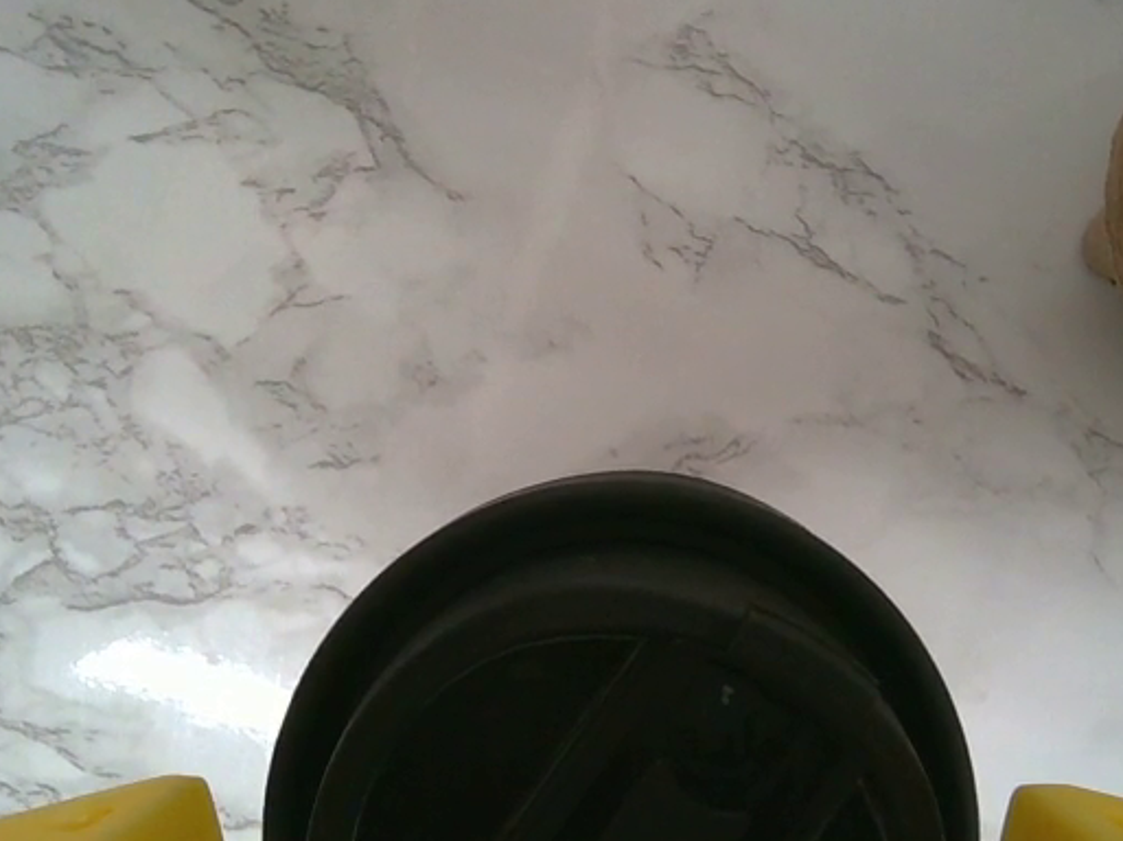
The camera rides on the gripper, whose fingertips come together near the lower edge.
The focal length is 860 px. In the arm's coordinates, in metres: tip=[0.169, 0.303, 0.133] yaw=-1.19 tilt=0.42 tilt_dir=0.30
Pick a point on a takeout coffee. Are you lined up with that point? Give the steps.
Takeout coffee: pixel (618, 772)
Going straight down, the gripper lands at: (611, 826)
Error right in the image ≈ 0.000 m
Error up in the image ≈ 0.006 m
Image right, in the arm's axes = (cos(yaw), sin(yaw)) = (cos(-1.19), sin(-1.19)) = (0.372, -0.928)
Image up, in the arm's axes = (-sin(yaw), cos(yaw)) = (0.928, 0.372)
Move = error right × image right + error up × image up = 0.000 × (0.372, -0.928) + 0.006 × (0.928, 0.372) = (0.006, 0.002) m
Goal = tip + move = (0.169, 0.303) + (0.006, 0.002) = (0.175, 0.305) m
Distance to move = √(0.006² + 0.002²) = 0.006 m
Lined up (within 0.02 m)? 0.006 < 0.02, so yes
